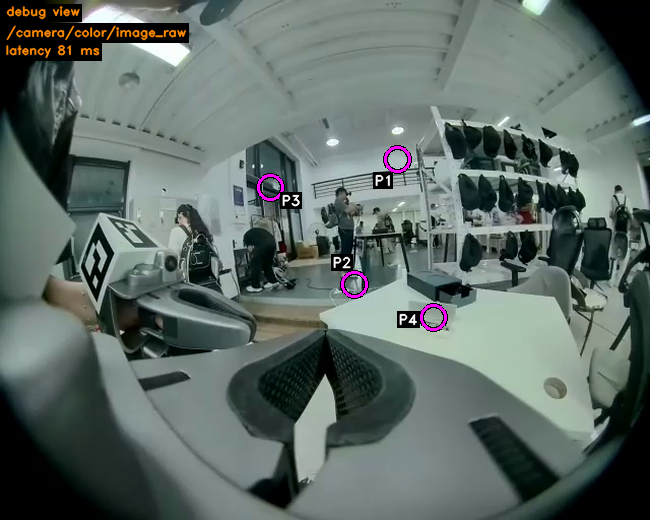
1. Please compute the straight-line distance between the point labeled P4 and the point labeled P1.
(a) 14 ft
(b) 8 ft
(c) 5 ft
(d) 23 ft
(d)
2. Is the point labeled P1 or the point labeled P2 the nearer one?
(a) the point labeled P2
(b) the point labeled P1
(a)
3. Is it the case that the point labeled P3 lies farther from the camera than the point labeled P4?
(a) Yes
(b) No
(a)
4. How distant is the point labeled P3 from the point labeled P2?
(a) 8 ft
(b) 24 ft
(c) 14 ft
(c)
